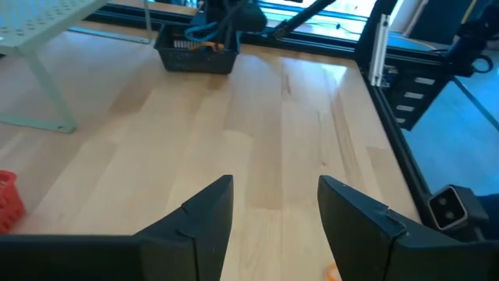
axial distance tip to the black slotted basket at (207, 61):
40.6 cm
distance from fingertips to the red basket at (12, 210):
29.6 cm
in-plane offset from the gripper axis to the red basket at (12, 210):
left 25.4 cm; down 9.6 cm
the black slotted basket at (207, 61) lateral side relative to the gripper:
left
